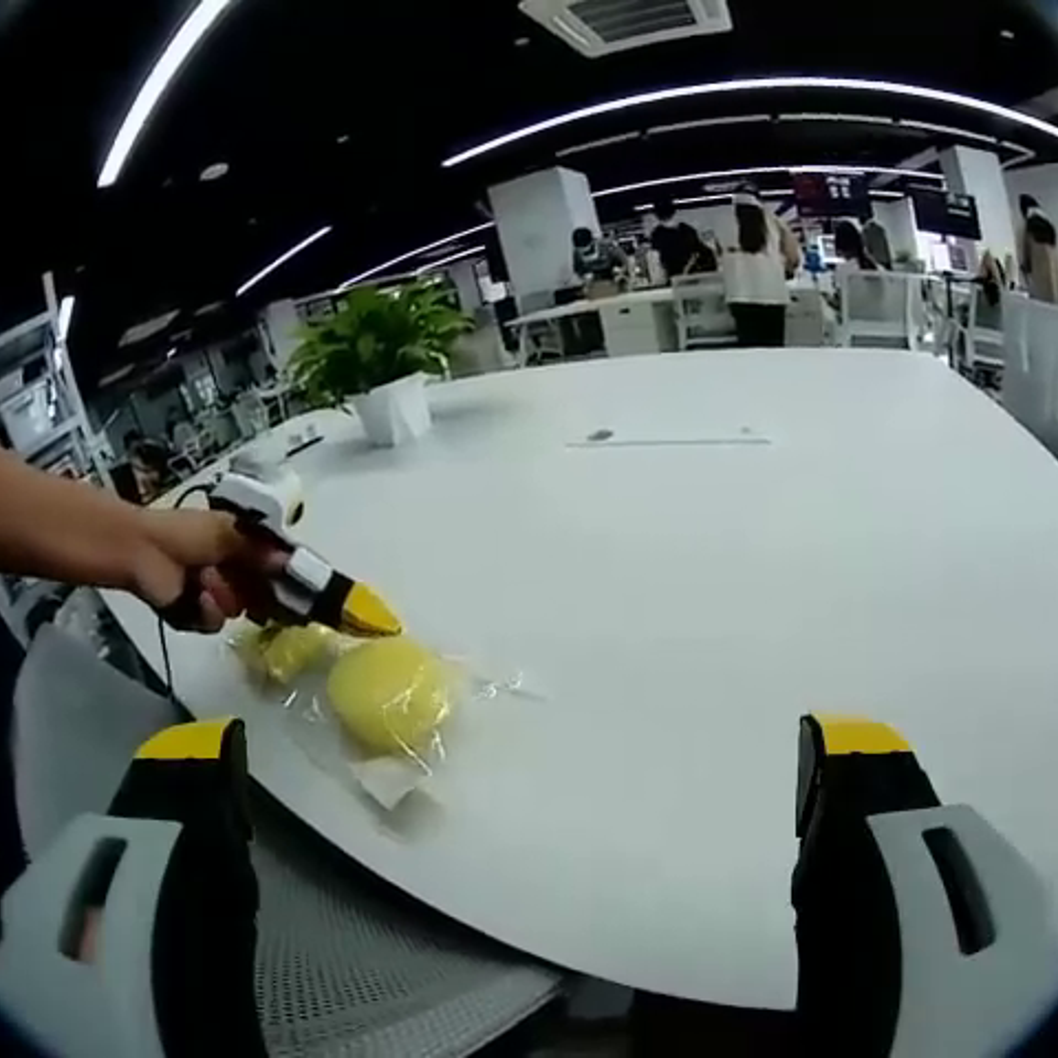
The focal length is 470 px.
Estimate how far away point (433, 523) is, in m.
0.554
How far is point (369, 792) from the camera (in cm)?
24.1
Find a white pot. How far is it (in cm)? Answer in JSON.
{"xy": [395, 413], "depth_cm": 87.2}
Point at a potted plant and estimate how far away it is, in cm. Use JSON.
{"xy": [366, 358], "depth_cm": 73.0}
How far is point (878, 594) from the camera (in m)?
0.265
